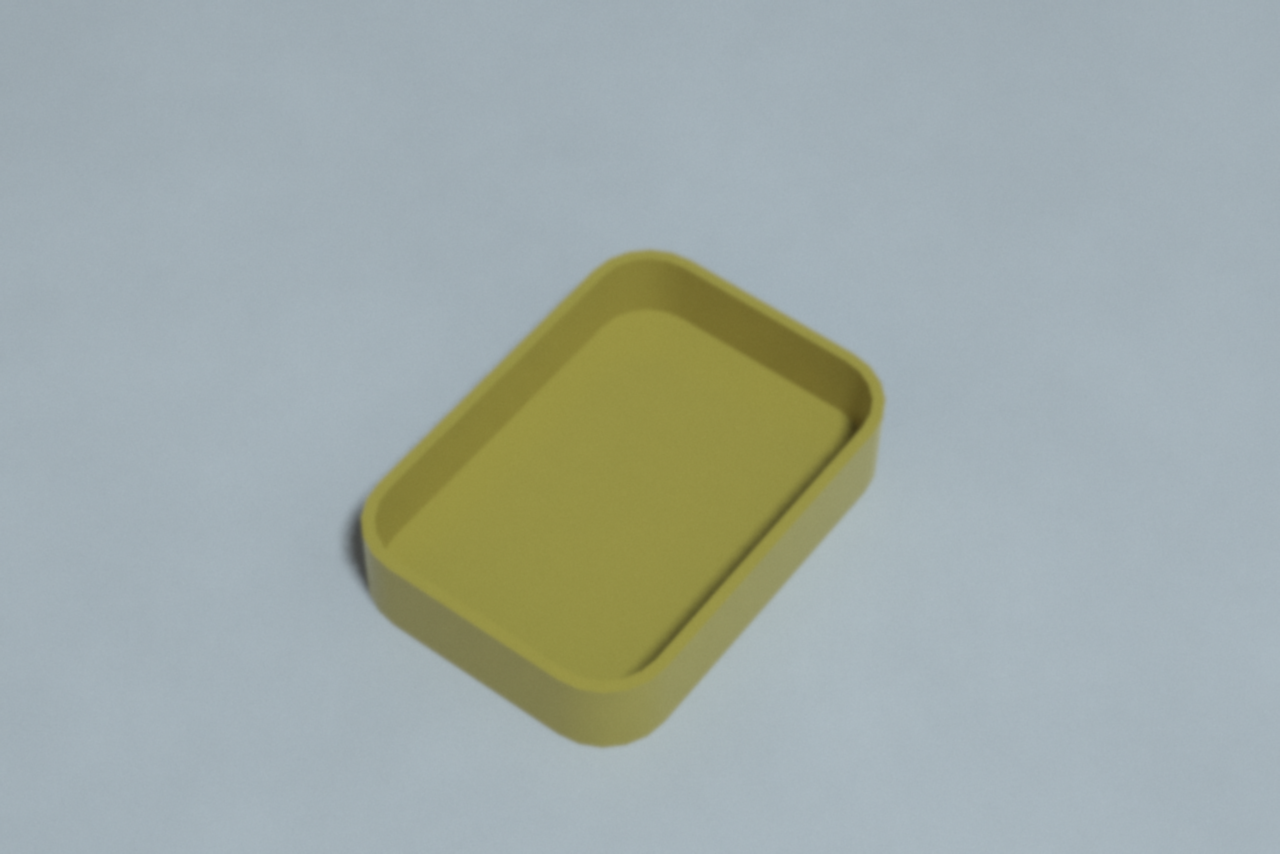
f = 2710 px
Roughly how far is the tray at pixel (623, 495) from the spot at (136, 710) in the actual scene? In inches, please. Round it.
4
Depth of the tray at pixel (623, 495) from the viewer? In inches, please. Round it.
20
So how far away from us is the spot at (522, 434) in this picture? In inches, please. Round it.
20
In this picture, how far from the camera is the spot at (776, 387)? In inches, please. Round it.
20
Looking at this photo, what's the depth of the spot at (623, 469)? In inches, please. Round it.
20
